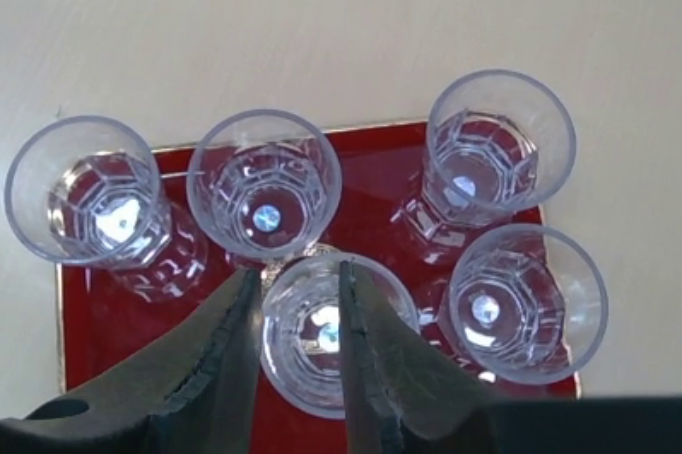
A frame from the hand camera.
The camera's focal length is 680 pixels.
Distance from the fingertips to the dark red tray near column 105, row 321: 21.3 centimeters.
